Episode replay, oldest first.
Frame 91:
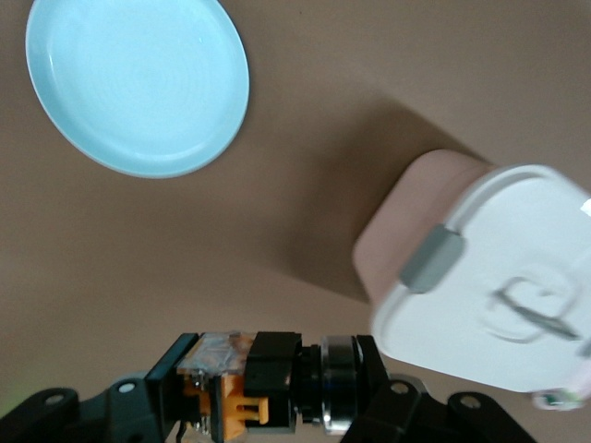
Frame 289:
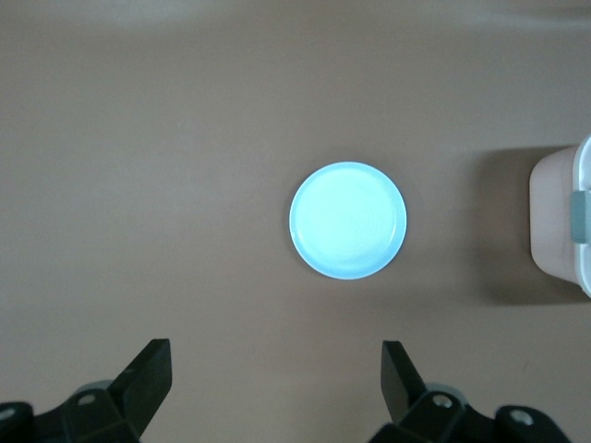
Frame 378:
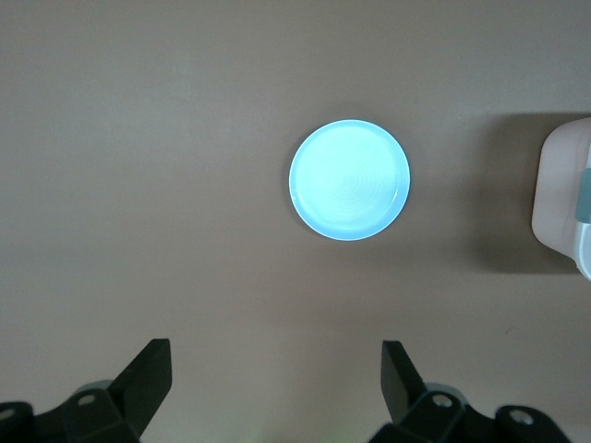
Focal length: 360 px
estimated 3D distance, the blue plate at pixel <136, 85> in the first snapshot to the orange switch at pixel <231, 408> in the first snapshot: 31.5 cm
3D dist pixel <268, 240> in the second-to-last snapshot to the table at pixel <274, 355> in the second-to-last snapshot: 19.4 cm
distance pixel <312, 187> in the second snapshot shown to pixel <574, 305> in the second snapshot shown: 47.7 cm
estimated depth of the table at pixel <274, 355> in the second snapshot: 59.8 cm
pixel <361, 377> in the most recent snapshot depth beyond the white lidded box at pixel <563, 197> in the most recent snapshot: 16.0 cm
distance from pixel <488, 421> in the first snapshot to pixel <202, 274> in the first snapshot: 40.0 cm
